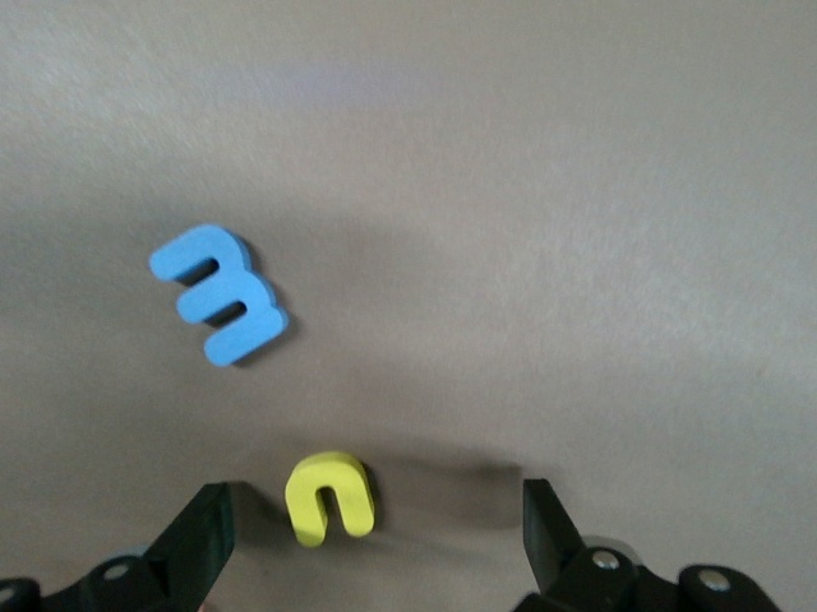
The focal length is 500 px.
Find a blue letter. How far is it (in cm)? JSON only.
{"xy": [217, 293], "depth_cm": 13.4}
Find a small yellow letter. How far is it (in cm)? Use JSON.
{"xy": [331, 469], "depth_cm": 14.1}
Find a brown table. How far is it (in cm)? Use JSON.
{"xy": [575, 230], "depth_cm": 14.5}
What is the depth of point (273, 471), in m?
0.15
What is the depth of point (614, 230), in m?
0.15
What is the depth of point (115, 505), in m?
0.15
